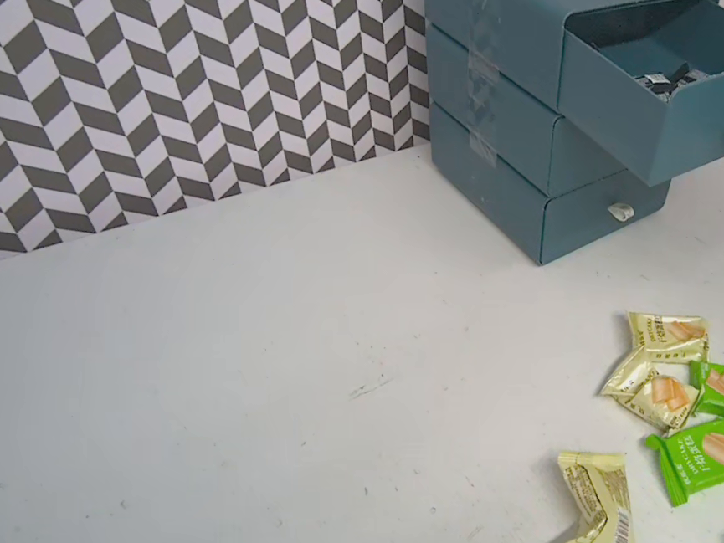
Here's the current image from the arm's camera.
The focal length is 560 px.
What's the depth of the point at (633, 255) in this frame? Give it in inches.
~21.0 inches
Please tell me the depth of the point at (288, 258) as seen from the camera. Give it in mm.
~577 millimetres
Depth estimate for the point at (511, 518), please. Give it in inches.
~14.4 inches
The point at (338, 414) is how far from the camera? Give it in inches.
~17.5 inches
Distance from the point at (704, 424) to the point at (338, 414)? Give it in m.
~0.278 metres
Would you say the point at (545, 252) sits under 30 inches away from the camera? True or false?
True
